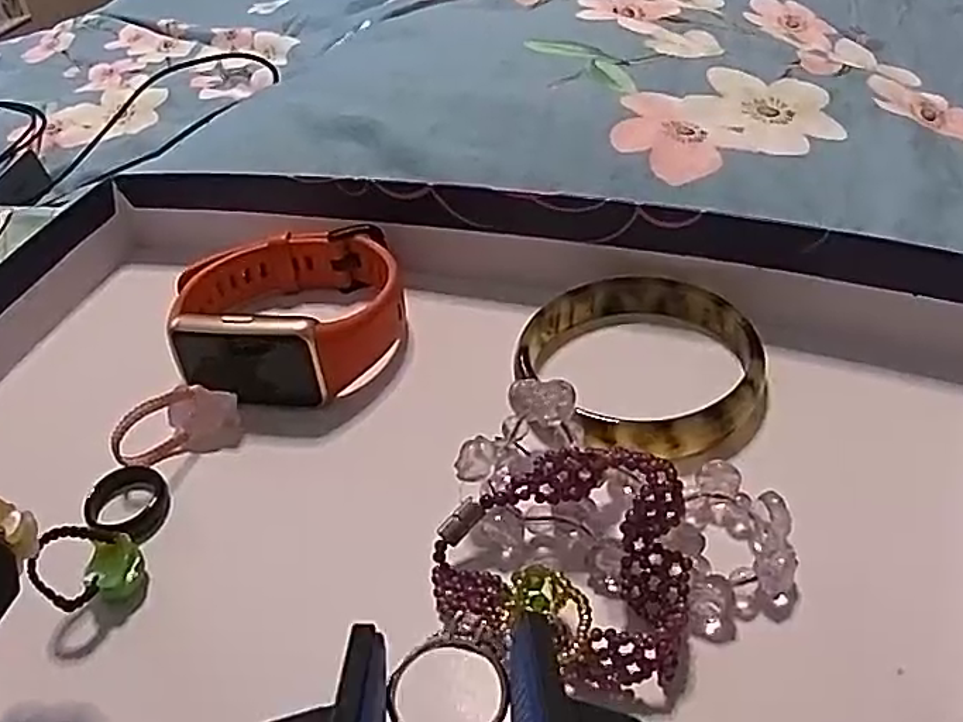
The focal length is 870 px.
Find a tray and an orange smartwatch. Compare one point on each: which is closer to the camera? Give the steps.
Tray: at (934, 673), depth: about 14.2 cm
Orange smartwatch: at (292, 361), depth: about 21.2 cm
Depths: 14.2 < 21.2
Closer: tray
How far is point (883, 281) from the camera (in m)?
0.197
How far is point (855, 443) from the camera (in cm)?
18.7
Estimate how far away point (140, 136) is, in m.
0.690
